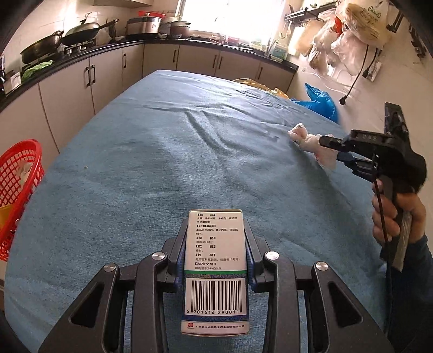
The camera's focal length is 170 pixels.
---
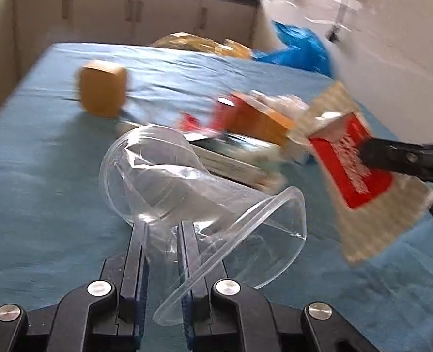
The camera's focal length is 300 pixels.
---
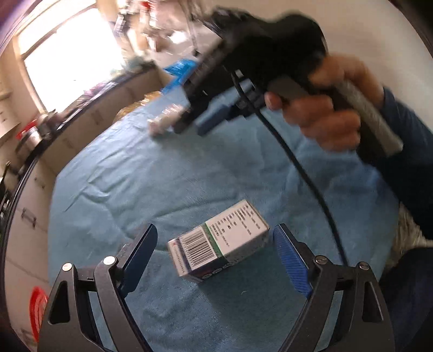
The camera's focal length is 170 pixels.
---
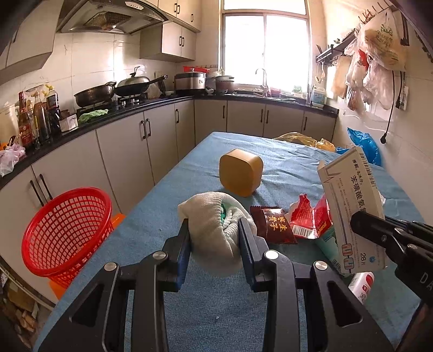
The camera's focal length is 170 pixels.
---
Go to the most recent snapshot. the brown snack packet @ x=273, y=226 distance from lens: 17.1 centimeters
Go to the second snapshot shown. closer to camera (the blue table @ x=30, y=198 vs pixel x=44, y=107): The blue table @ x=30, y=198
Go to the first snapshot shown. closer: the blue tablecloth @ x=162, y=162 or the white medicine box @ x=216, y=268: The white medicine box
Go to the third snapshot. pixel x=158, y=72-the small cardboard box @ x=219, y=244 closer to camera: The small cardboard box @ x=219, y=244
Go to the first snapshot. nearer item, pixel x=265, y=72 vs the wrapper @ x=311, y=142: The wrapper @ x=311, y=142
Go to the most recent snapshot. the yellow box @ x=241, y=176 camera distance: 24.8 centimeters
